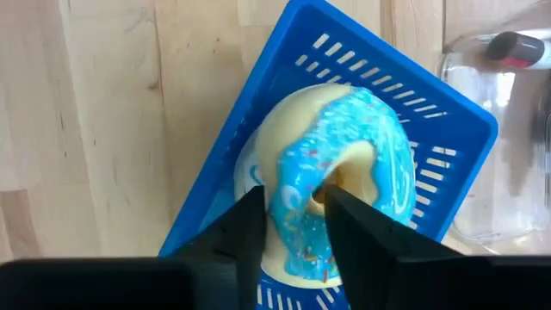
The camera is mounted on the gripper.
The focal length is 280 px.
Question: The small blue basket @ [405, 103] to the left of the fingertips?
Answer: nope

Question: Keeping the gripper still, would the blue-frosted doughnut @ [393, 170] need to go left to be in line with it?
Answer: yep

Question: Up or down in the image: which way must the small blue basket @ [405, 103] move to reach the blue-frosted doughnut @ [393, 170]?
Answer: down

